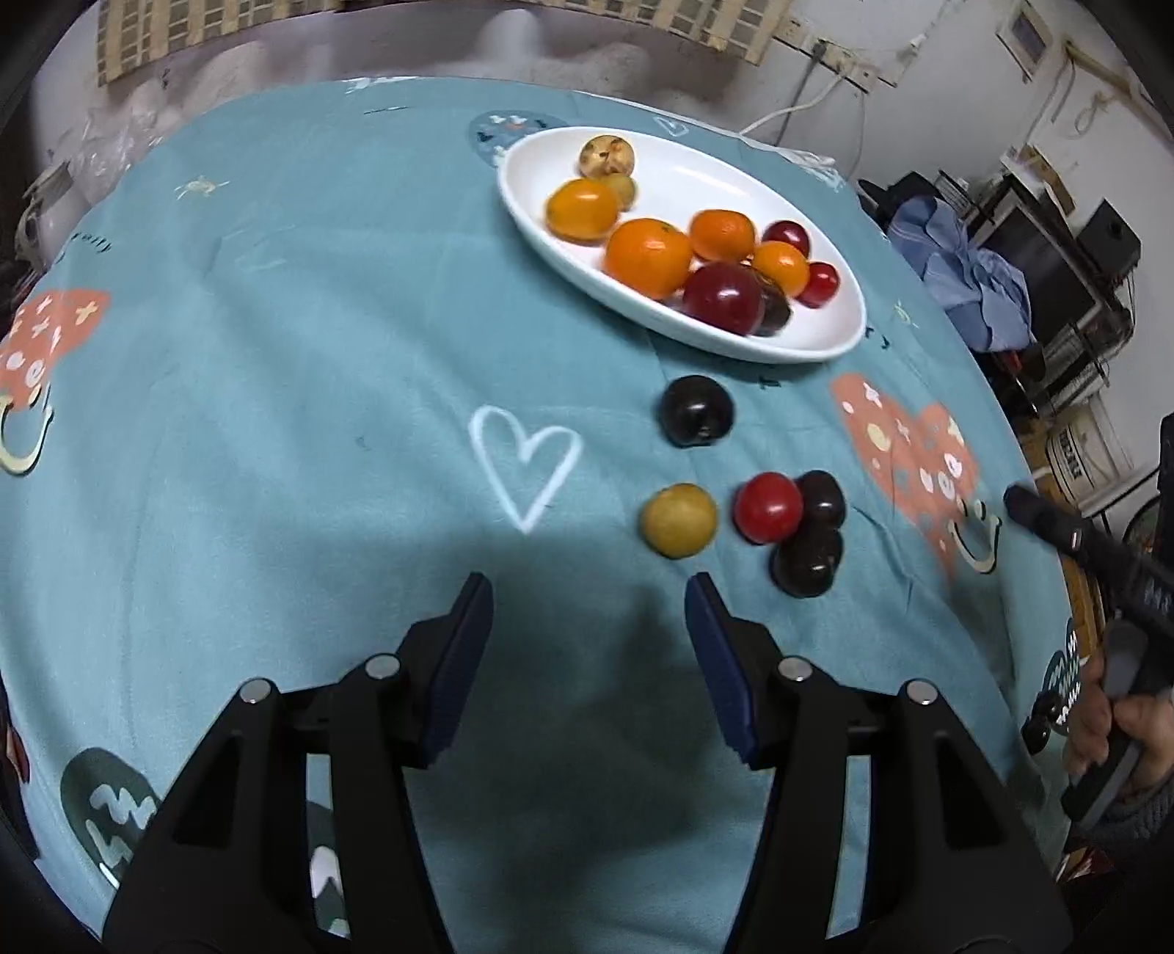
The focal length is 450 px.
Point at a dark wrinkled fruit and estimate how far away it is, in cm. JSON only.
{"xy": [695, 412], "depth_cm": 17.9}
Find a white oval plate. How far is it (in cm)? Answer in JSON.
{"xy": [679, 180], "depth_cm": 30.7}
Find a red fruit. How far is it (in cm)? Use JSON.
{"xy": [768, 505], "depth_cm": 16.7}
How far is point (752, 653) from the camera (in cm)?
8.0
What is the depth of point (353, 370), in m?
0.16
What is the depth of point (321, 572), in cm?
12.8
